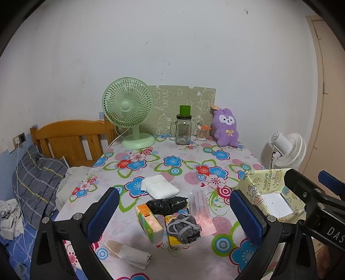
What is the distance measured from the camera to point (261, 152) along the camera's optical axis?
853 millimetres

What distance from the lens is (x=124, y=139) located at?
65.2 cm

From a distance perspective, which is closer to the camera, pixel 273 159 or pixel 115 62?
pixel 115 62

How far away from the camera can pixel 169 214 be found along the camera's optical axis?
28.8cm

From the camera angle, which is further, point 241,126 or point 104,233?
point 241,126

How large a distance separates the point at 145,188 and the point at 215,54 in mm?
749

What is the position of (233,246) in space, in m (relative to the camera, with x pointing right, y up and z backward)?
(0.127, -0.205, -0.206)

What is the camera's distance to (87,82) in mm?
605

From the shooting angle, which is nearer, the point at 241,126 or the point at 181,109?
the point at 181,109

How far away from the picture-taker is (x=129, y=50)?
0.547 metres

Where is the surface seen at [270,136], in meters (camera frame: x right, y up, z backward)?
(0.722, 0.106, -0.795)

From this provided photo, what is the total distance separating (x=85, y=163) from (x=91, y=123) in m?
0.335

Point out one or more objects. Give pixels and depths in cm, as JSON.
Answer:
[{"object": "green desk fan", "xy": [127, 112], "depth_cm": 49.1}, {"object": "white fan", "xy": [288, 151], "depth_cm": 62.4}]

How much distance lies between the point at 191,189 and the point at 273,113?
82.5cm

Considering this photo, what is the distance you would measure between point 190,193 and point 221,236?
149 mm

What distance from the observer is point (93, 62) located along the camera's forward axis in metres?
0.550

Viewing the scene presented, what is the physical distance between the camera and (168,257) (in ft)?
0.643

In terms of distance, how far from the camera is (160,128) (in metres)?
0.766
